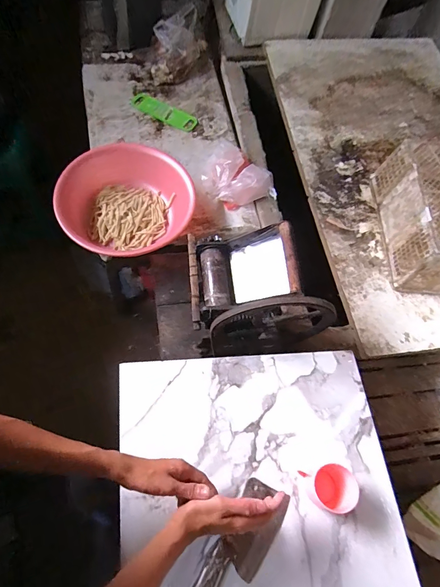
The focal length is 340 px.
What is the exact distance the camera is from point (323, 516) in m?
0.576

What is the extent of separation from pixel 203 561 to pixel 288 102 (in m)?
1.587

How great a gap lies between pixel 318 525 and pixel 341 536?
4.1 cm

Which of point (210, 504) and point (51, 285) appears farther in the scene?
point (51, 285)

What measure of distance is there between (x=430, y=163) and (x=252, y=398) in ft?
3.204

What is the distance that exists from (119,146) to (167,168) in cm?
16.3

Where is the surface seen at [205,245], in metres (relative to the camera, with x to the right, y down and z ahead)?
(-0.041, -0.108, 0.826)

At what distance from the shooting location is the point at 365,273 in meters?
1.145

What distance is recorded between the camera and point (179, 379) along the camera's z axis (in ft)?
2.170

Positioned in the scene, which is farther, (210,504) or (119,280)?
(119,280)

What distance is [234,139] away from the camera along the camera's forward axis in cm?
138.3

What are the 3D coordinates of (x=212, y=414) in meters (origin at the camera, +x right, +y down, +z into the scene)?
(-0.018, 0.240, 0.641)

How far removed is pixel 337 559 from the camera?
0.545 meters

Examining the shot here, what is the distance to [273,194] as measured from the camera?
125.5 centimetres

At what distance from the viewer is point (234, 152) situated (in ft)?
4.248

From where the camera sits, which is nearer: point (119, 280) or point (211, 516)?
point (211, 516)

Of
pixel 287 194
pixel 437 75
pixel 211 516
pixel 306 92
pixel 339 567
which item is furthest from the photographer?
pixel 437 75

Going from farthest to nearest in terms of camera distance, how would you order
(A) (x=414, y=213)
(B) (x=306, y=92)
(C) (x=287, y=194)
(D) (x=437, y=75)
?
(D) (x=437, y=75) > (B) (x=306, y=92) > (C) (x=287, y=194) > (A) (x=414, y=213)

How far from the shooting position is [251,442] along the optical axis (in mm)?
626

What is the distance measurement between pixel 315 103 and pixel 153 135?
662mm

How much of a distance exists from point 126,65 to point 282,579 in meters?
1.886

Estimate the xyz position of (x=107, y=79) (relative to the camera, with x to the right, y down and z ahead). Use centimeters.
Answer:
(-49.1, -89.2, 151.1)

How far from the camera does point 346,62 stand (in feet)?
5.445
